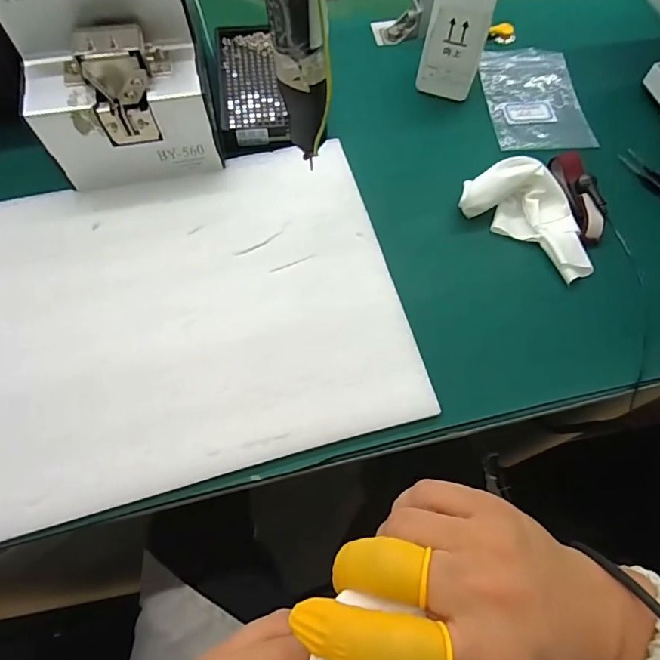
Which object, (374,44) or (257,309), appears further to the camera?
(374,44)

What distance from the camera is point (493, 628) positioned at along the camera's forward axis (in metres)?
0.165

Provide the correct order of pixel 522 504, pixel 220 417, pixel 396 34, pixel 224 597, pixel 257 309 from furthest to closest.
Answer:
pixel 522 504 → pixel 224 597 → pixel 396 34 → pixel 257 309 → pixel 220 417

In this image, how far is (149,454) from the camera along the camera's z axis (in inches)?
11.89

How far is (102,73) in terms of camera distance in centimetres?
33.4

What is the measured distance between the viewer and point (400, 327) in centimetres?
34.1

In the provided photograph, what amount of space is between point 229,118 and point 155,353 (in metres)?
0.225

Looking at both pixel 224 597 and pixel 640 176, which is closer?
pixel 640 176

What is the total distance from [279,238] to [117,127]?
14.1 centimetres

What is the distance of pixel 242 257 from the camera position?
14.53 inches

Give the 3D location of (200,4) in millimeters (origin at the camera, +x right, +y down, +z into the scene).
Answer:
(-120, -301, 443)

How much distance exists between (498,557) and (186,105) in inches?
13.94

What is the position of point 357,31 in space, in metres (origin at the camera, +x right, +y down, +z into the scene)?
(0.031, -0.328, 0.515)

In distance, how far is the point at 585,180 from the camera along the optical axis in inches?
15.19

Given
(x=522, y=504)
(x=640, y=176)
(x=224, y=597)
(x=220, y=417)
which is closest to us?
(x=220, y=417)

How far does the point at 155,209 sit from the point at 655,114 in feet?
1.620

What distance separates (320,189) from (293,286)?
0.095 m

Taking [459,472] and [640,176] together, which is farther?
[459,472]

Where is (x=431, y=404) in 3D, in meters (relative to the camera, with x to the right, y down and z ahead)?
(0.071, 0.053, 0.316)

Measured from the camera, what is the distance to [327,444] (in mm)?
310

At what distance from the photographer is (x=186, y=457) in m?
0.301

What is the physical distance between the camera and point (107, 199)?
0.395 m

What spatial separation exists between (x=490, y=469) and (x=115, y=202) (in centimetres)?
83.9
